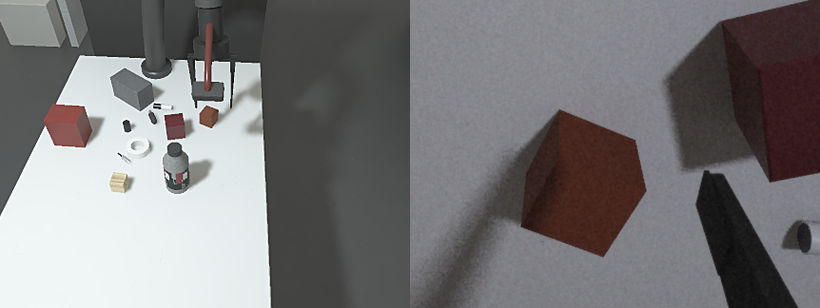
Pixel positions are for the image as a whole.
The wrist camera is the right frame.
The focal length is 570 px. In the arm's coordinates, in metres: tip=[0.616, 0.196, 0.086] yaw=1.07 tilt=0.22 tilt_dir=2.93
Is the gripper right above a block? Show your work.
Block: pixel (583, 184)
Spot straight below the gripper: (544, 24)
Error right in the picture ~ 0.015 m
Error up in the picture ~ -0.050 m
Picture right, in the arm's axes = (cos(yaw), sin(yaw)) = (cos(1.07), sin(1.07)) = (0.480, 0.877)
Picture up, in the arm's axes = (-sin(yaw), cos(yaw)) = (-0.877, 0.480)
Move = error right * picture right + error up * picture up = 0.015 * (0.480, 0.877) + (-0.050) * (-0.877, 0.480) = (0.051, -0.011) m
New position = tip + move = (0.616, 0.196) + (0.051, -0.011) = (0.667, 0.185) m
Distance to move = sqrt(0.051**2 + (-0.011)**2) = 0.052 m
Lined up (within 0.02 m)? 0.052 >= 0.02, so no
